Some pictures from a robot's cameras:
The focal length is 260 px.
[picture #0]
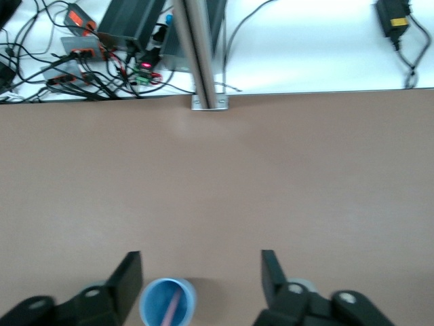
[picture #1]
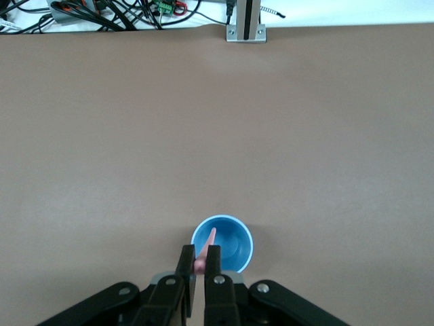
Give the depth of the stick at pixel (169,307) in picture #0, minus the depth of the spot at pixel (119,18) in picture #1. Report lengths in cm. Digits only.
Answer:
-11.0
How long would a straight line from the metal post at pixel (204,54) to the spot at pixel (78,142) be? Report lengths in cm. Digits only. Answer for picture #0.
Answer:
37.4
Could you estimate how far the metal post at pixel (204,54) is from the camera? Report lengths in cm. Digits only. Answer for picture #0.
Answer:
42.8
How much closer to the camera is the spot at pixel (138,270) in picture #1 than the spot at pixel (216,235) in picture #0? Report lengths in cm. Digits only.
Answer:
9.7
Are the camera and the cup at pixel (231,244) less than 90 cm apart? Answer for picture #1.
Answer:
yes
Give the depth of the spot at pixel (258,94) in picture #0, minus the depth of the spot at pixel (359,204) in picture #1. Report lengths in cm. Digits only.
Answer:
16.8
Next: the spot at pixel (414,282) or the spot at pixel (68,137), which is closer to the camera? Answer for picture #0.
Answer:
spot at pixel (414,282)
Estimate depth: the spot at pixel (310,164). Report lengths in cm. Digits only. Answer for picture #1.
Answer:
46.4
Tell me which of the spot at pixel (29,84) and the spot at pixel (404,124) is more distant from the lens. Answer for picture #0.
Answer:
spot at pixel (29,84)
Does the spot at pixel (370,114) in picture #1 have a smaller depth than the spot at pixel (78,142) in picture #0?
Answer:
yes
